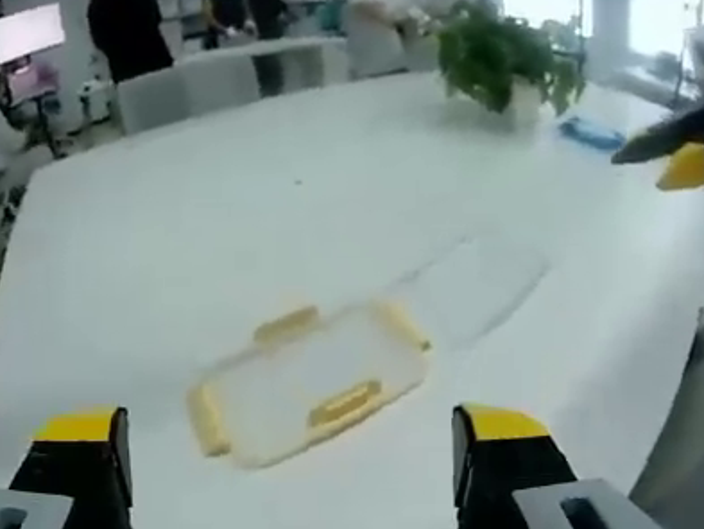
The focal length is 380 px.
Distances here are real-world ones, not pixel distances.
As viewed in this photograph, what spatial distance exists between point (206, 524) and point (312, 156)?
2.041 feet

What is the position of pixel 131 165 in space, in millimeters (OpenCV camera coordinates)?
(-482, -214, 717)

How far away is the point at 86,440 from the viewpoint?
2.89 inches

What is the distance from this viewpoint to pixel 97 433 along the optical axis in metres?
0.078

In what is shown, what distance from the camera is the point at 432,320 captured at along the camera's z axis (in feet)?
1.191

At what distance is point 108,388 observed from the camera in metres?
0.284

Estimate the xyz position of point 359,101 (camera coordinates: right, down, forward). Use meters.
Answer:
(0.031, -0.469, 1.033)

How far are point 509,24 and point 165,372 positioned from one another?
907mm

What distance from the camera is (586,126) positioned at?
781mm

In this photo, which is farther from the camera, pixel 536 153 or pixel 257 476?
pixel 536 153

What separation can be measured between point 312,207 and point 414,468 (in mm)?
386

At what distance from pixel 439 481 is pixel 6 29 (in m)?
3.132

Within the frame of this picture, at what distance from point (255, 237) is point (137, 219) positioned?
0.216 m

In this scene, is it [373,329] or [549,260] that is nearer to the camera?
[373,329]

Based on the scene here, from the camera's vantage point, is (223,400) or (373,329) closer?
(223,400)

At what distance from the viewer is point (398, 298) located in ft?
1.270

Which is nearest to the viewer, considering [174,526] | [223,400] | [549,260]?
[174,526]

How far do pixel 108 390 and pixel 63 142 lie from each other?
407.7 cm

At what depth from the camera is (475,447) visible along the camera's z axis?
0.088 metres

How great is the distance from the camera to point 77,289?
1.278 feet

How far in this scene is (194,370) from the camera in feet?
1.018

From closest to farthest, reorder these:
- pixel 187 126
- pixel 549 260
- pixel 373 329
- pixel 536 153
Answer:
pixel 373 329, pixel 549 260, pixel 536 153, pixel 187 126

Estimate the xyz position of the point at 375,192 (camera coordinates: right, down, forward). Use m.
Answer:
(0.037, -0.108, 0.571)
